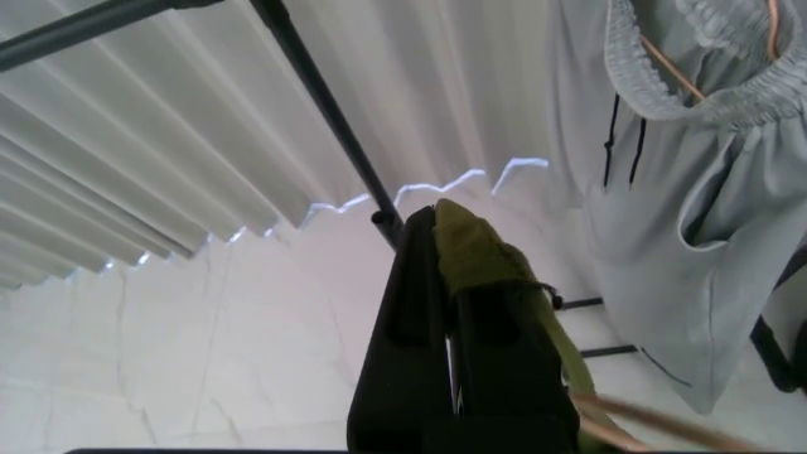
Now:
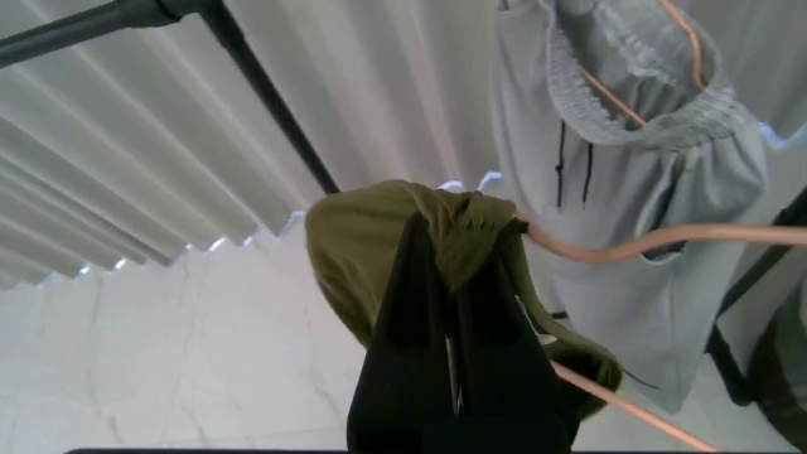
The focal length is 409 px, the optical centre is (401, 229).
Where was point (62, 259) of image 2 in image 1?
[86, 254]
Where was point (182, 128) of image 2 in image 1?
[202, 120]
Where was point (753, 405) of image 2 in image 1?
[798, 391]
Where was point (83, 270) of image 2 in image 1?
[108, 265]
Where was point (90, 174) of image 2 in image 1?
[112, 169]
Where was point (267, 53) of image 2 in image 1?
hidden
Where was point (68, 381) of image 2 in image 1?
[98, 374]
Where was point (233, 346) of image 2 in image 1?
[259, 338]
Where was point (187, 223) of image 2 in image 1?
[208, 217]
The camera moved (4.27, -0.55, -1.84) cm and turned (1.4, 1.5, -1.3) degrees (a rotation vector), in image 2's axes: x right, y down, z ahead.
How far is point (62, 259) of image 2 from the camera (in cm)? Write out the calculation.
Match in image 1: (86, 254)
Lens distortion: small
Corrected for the turn = (86, 254) rotated by (-1.4, -1.5, 1.3) degrees = (67, 257)
Disparity in x = 67 - 62 = 5 px, too small to triangulate
Estimated depth: about 172.9 cm
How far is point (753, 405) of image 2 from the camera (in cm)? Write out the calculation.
Match in image 1: (798, 391)
Lens distortion: small
Corrected for the turn = (798, 391) rotated by (-1.4, -1.5, 1.3) degrees = (778, 407)
Disparity in x = 778 - 753 = 25 px
Pixels from centre = 778 - 401 = 377 px
Depth = (focal length * move right - pixels from centre * move ahead) / disparity = (409 * 4.27 - 377 * (-1.84)) / 25 = (1746.43 - (-693.68)) / 25 = 2440.11 / 25 = 97.6 cm
